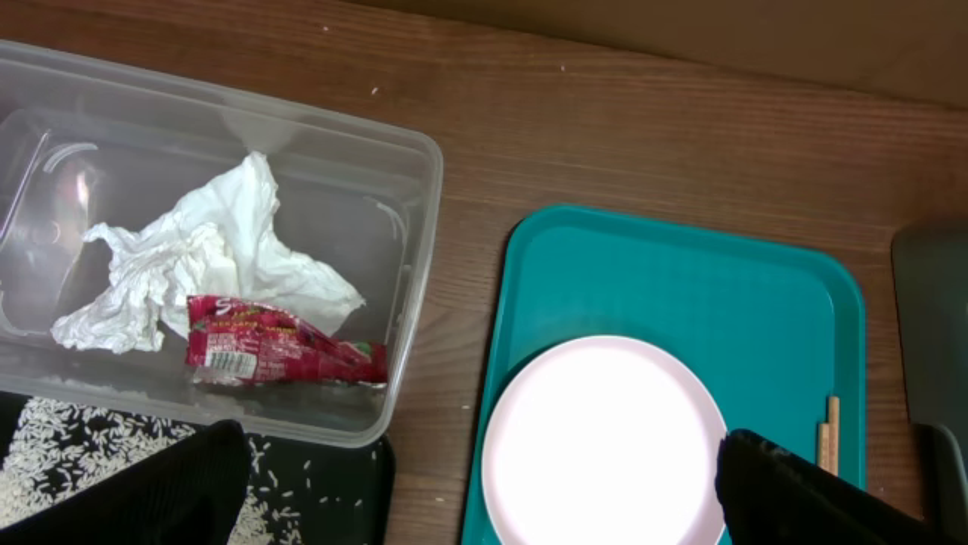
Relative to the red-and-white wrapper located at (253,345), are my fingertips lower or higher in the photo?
The fingertips are lower in the photo.
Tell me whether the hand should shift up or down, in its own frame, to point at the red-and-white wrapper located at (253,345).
Go down.
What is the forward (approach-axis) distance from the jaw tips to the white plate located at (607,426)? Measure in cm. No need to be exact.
21 centimeters along the approach axis.
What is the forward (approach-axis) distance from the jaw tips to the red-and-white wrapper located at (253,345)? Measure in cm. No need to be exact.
20 centimeters along the approach axis.
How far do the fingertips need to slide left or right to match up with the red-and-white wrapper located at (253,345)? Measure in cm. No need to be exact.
Something like 15 centimeters left.
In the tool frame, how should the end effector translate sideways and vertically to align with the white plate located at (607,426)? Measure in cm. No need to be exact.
Move the gripper 9 centimeters right and 20 centimeters down.
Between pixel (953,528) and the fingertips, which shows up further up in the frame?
The fingertips are further up in the frame.
